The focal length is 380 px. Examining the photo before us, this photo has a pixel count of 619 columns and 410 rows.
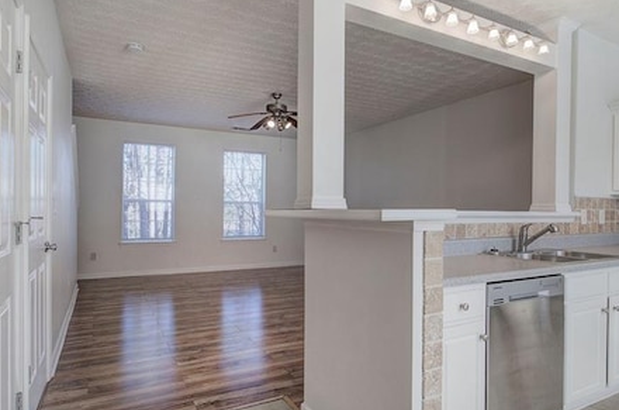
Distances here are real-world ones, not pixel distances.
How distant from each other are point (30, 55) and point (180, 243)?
512 cm

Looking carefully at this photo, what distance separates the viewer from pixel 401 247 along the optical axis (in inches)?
57.1

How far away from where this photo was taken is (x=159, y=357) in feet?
9.60

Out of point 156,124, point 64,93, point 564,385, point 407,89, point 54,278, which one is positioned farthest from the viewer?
point 156,124

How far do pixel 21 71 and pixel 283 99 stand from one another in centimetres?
360

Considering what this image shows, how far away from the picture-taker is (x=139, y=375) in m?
2.61

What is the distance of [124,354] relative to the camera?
117 inches

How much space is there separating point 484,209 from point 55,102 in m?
4.45

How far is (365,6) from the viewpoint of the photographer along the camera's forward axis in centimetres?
212

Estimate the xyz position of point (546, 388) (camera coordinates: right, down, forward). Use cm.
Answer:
(121, 94, 194)

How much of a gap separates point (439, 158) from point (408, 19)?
3.32 metres

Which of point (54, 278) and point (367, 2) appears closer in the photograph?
point (367, 2)

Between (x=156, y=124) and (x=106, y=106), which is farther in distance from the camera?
(x=156, y=124)

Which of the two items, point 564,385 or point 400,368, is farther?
point 564,385

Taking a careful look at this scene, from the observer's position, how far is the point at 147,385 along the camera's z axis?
2469 millimetres

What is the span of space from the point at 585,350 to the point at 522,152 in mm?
2632

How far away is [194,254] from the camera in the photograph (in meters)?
6.79

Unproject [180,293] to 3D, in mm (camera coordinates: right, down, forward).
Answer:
(-1736, 1198, 5076)

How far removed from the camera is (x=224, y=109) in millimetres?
5441

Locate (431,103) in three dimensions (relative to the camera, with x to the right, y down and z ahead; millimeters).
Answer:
(1635, -1357, 5191)

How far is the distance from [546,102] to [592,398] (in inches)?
82.7

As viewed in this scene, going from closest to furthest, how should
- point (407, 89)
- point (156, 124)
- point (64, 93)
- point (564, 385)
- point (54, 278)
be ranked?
point (564, 385)
point (54, 278)
point (64, 93)
point (407, 89)
point (156, 124)

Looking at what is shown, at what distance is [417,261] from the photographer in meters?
1.40
